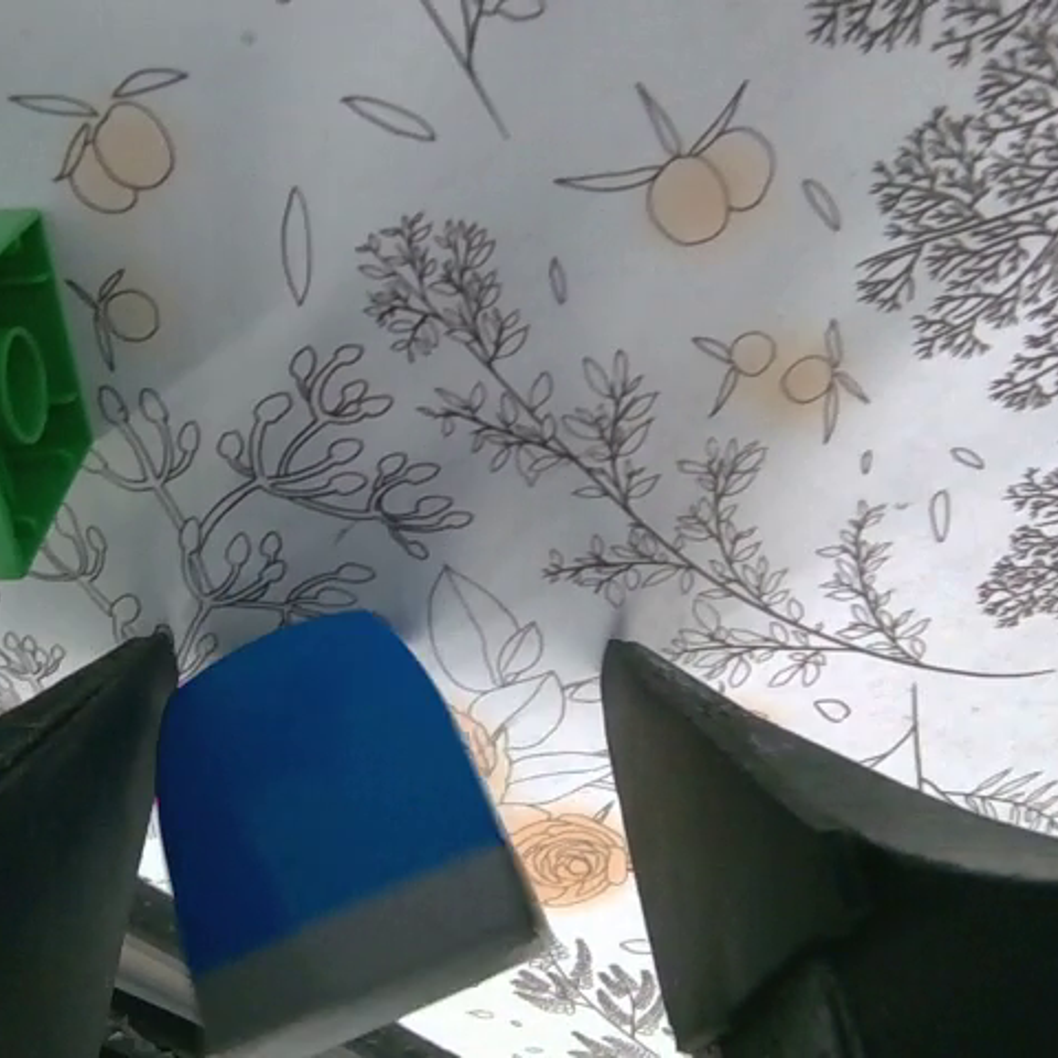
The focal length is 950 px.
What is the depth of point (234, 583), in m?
0.143
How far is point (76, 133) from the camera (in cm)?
10.8
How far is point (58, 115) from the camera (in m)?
0.107
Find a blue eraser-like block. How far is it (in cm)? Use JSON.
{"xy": [353, 902], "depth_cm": 10.9}
